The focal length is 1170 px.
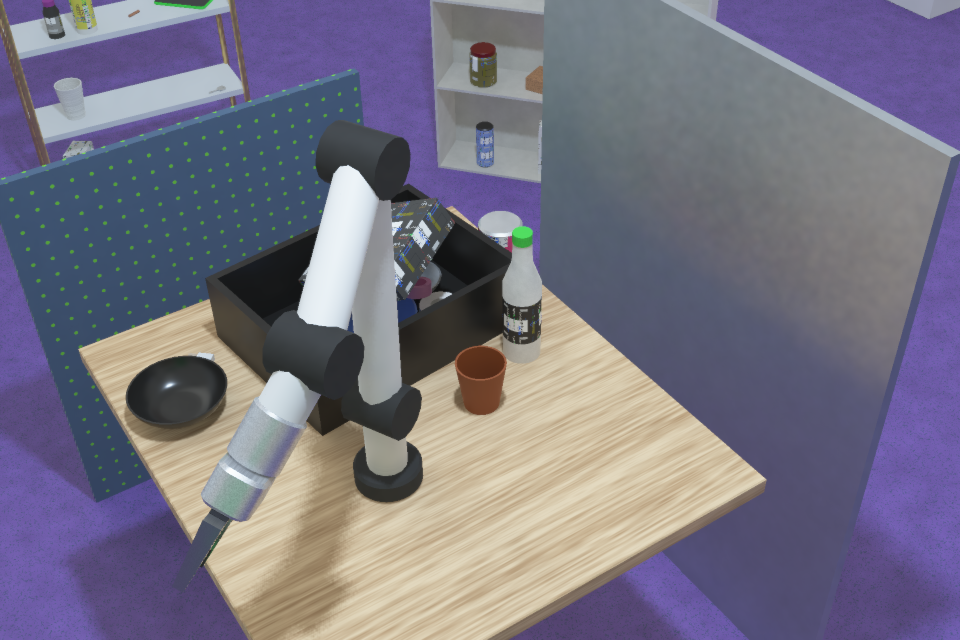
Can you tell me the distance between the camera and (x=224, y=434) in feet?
5.658

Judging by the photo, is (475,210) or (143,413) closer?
(143,413)

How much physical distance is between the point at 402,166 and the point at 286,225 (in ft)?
3.793

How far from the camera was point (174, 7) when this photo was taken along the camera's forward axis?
127.90 inches

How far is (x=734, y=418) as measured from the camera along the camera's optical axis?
2025 millimetres

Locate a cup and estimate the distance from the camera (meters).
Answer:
(481, 368), 1.762 meters

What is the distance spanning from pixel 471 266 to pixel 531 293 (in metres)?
0.224

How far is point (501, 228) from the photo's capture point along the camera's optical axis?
6.312ft

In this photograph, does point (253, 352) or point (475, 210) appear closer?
point (253, 352)

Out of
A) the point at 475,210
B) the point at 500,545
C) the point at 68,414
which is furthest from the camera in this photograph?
the point at 475,210

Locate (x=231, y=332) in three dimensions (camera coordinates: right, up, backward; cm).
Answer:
(-39.0, -2.0, -183.4)

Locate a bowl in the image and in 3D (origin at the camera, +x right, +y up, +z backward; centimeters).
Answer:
(176, 392), at (-46.5, -11.1, -179.0)

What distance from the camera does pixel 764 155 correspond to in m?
1.711

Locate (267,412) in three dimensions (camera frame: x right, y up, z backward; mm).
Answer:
(-223, -97, -1225)

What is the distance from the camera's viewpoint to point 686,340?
2.062 metres

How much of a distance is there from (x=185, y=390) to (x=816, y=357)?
3.168 ft

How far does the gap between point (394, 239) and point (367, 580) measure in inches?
20.76

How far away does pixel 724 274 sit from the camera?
189.8 cm

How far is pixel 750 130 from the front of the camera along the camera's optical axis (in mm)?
1717
